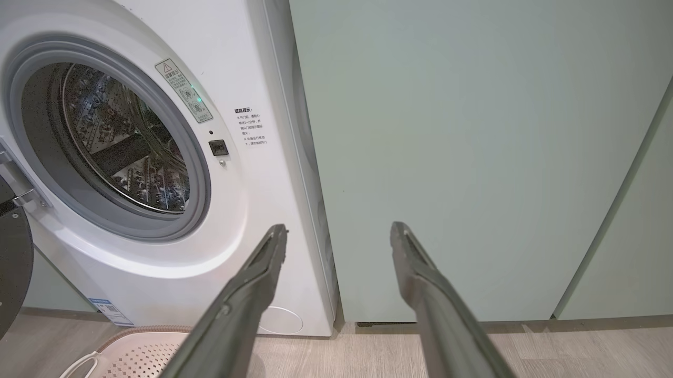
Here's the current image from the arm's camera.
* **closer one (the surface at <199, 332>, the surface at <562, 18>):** the surface at <199, 332>
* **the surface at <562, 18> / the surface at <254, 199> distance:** 42.1 centimetres
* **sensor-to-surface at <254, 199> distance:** 38.4 centimetres
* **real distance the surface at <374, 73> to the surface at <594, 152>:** 30.1 centimetres
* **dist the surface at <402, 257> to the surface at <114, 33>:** 41.2 centimetres
